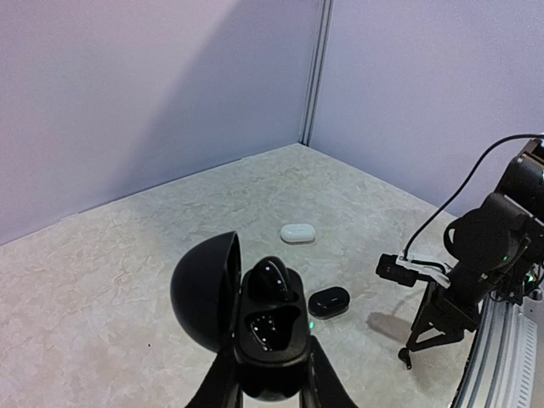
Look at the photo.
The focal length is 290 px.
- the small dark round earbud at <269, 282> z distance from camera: 9 cm.
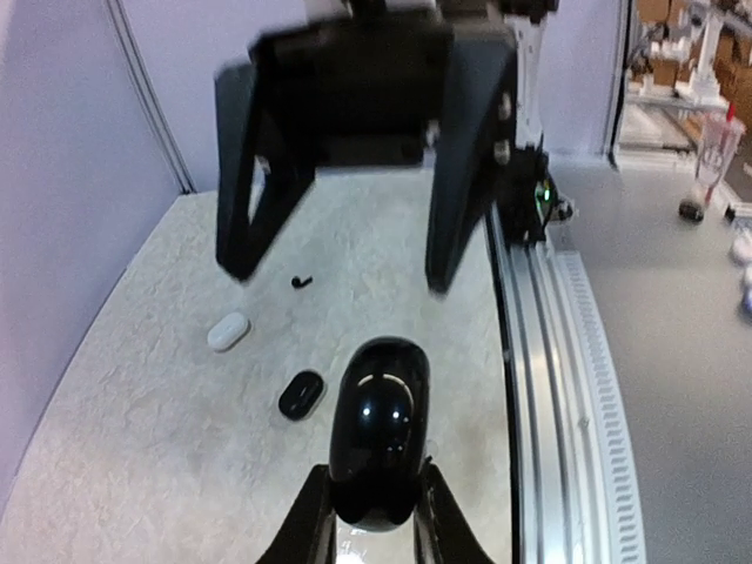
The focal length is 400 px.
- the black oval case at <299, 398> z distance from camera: 45 cm.
